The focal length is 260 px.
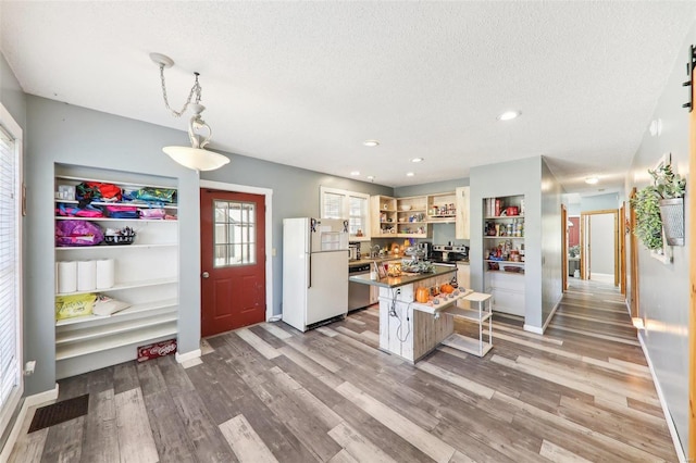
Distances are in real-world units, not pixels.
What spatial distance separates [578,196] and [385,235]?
6.34 metres

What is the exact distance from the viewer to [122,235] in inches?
106

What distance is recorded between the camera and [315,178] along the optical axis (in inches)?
189

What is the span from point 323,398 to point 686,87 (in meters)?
3.19

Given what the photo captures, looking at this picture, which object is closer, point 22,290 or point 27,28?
point 27,28

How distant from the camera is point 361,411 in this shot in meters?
2.16

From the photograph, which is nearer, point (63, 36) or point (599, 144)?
point (63, 36)

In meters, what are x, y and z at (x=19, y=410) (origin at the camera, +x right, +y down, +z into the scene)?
(-2.48, 1.35, 2.00)

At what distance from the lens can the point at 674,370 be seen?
5.93 feet

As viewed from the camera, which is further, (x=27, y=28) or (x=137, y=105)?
(x=137, y=105)

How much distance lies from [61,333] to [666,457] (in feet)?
16.1

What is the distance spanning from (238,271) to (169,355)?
49.7 inches

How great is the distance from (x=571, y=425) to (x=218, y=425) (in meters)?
2.66

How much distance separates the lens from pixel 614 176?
4.95m

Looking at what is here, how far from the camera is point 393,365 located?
2.88m

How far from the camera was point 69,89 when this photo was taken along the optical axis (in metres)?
2.09

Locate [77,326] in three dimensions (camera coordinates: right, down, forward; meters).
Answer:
(-2.70, 0.95, 2.64)

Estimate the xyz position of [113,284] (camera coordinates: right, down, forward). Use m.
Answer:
(-2.38, 0.54, 2.69)

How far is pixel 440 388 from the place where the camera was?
246 centimetres

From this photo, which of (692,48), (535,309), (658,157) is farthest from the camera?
(535,309)

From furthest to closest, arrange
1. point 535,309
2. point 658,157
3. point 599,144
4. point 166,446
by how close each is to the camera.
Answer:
point 535,309 → point 599,144 → point 658,157 → point 166,446

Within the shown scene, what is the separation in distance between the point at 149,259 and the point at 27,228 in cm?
99

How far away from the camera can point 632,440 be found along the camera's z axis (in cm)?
185
